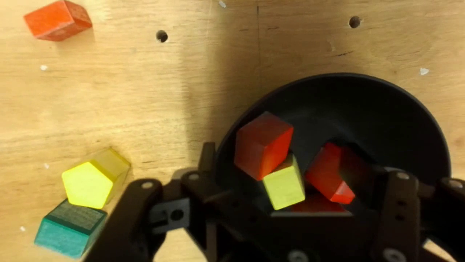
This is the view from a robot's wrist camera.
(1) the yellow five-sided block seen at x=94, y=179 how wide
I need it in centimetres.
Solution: 3.8 cm
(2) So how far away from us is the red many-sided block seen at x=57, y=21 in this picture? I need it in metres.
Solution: 0.188 m
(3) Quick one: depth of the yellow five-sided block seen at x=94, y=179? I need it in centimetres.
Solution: 20.5 cm
